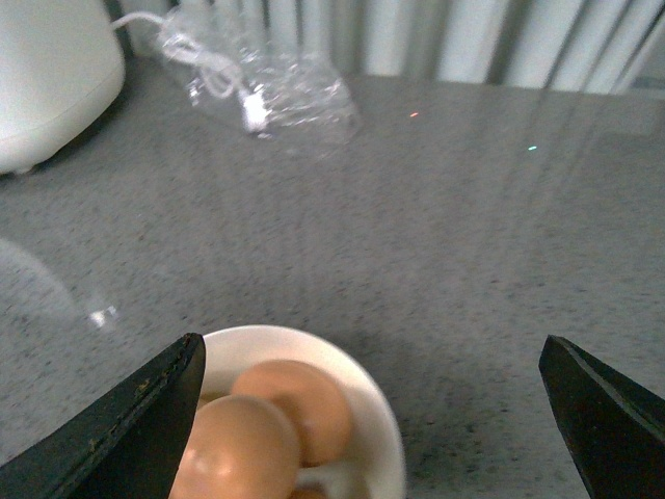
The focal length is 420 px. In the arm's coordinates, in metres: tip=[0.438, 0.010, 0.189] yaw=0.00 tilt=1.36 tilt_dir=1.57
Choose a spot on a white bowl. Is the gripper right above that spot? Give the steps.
White bowl: pixel (370, 472)
Spot straight below the gripper: (349, 491)
Gap right in the picture ≈ 0.008 m
Gap up in the picture ≈ 0.004 m
Picture right, in the arm's axes = (cos(yaw), sin(yaw)) = (cos(0.00), sin(0.00)) = (1.000, 0.000)
Picture up, in the arm's axes = (-sin(yaw), cos(yaw)) = (0.000, 1.000)
Move = gap right · picture right + gap up · picture up = 0.008 · (1.000, 0.000) + 0.004 · (0.000, 1.000) = (0.008, 0.004) m
New position = tip + move = (0.438, 0.010) + (0.008, 0.004) = (0.446, 0.014) m
Distance to move = √(0.008² + 0.004²) = 0.009 m
Lined up (within 0.02 m)? 0.009 < 0.02, so yes
